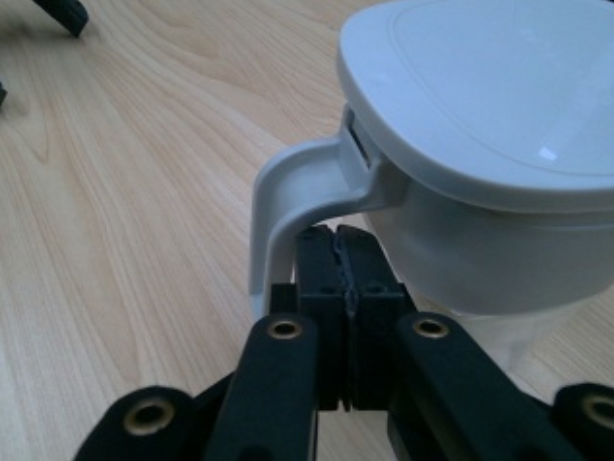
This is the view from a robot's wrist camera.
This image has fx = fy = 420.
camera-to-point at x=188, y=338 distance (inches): 6.7
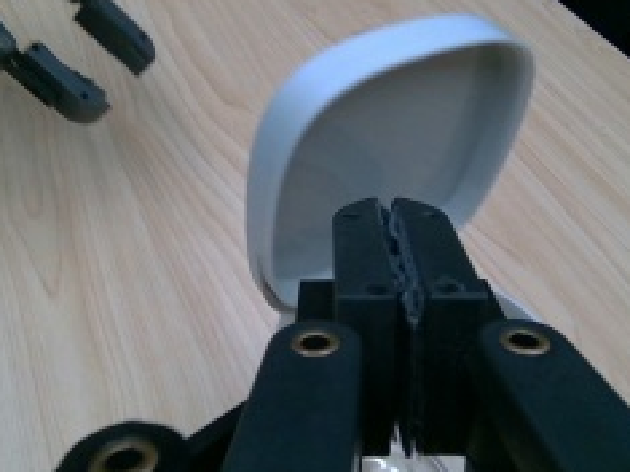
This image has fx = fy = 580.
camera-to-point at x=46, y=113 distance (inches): 13.3
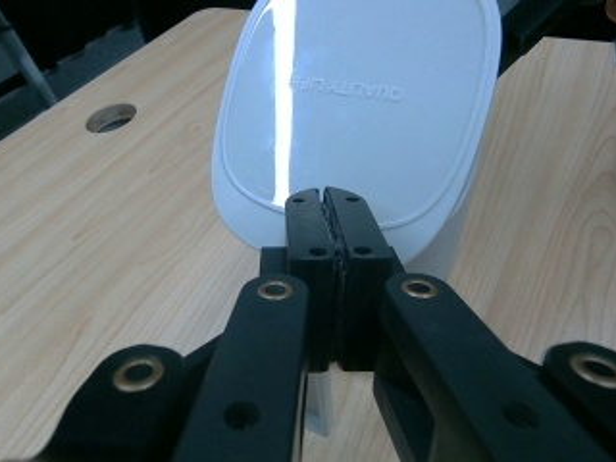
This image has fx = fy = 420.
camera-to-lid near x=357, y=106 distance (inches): 4.5
